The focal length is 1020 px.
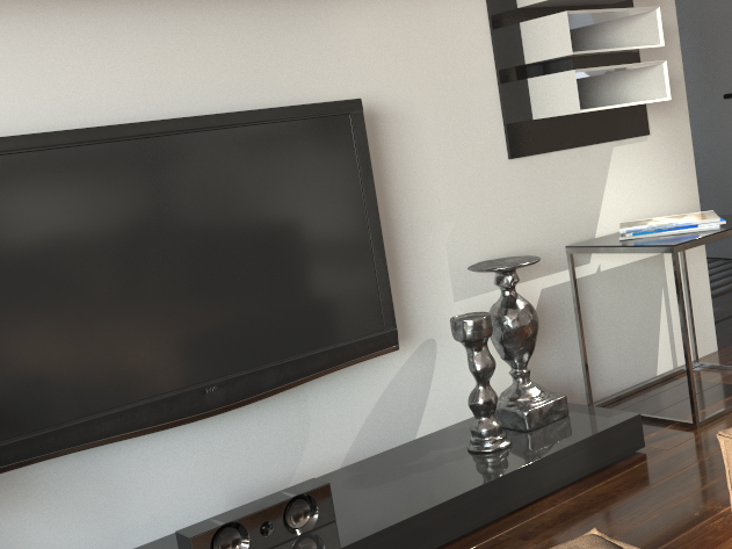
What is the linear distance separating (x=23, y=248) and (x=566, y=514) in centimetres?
142

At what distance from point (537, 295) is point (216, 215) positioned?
4.05 ft

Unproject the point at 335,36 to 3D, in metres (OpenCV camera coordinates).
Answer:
(-0.08, -0.66, 2.86)

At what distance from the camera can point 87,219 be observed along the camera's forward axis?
234 cm

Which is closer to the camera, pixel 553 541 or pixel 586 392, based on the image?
pixel 553 541

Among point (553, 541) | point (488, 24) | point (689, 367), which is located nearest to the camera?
point (553, 541)

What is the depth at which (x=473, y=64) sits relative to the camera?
3.14 metres

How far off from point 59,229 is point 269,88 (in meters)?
0.71

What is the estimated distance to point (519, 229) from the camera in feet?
10.7

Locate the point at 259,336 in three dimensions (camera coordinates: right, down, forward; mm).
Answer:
(-261, 151, 2585)

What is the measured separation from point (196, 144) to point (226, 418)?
71cm

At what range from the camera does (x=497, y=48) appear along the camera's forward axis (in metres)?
3.18

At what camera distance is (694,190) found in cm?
377

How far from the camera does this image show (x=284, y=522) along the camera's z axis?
7.93 ft

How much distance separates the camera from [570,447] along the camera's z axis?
8.93 feet

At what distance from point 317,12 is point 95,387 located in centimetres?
117

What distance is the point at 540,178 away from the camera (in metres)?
3.31

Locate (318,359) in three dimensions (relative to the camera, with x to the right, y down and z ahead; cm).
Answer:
(-12, 22, 267)

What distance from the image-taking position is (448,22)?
10.1ft

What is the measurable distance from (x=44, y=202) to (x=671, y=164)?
2311mm

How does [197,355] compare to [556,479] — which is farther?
[556,479]

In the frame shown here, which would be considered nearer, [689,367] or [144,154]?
[144,154]

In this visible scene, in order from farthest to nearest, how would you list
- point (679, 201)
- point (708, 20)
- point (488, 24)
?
point (708, 20), point (679, 201), point (488, 24)
